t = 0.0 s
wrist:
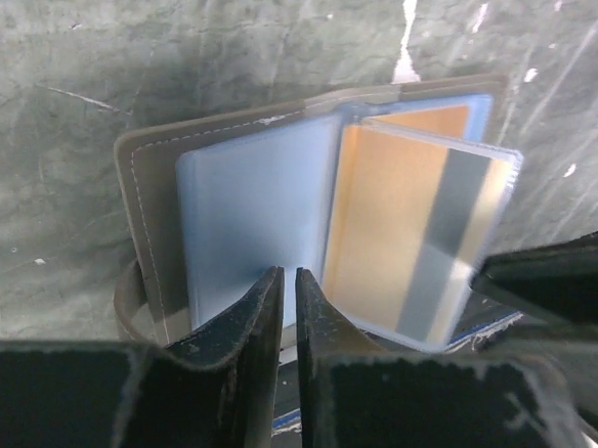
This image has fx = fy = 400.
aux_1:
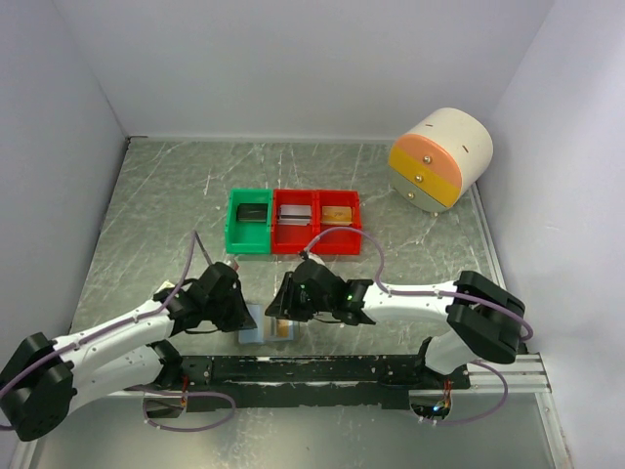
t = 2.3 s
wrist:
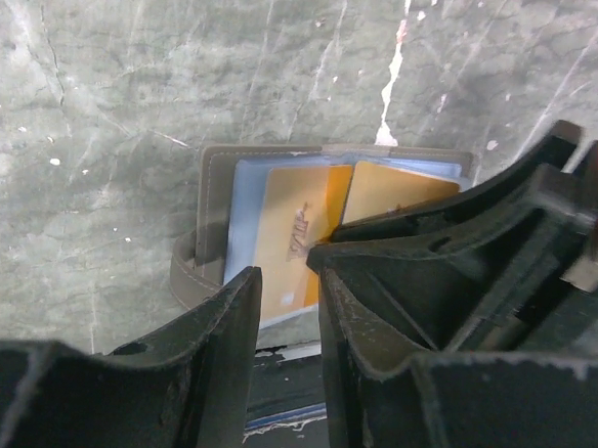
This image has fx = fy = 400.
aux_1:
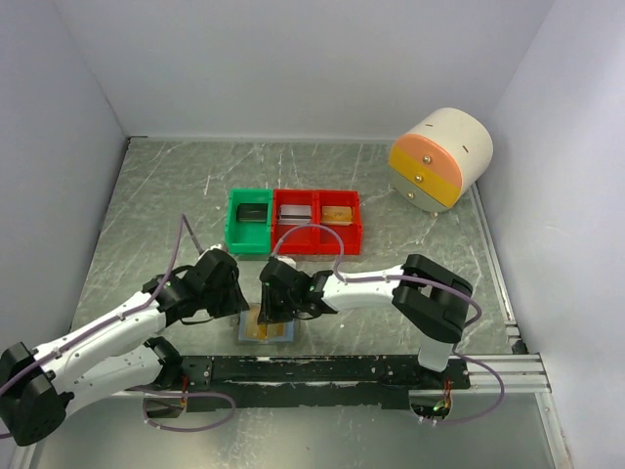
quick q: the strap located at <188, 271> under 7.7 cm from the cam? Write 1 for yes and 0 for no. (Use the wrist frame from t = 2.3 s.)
0
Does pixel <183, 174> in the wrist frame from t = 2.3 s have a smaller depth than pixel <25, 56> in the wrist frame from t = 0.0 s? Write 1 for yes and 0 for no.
0
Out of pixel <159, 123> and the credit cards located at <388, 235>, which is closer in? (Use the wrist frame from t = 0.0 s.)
Pixel <159, 123>
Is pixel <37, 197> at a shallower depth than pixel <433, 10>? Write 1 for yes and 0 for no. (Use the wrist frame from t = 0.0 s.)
1
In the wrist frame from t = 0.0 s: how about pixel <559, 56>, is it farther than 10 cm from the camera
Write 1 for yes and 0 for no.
1
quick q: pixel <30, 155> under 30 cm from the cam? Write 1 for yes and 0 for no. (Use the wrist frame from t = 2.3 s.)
1
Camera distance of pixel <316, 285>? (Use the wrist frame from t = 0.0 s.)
~12.5 cm
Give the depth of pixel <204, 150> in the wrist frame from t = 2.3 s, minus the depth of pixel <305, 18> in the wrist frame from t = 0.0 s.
6.0 cm
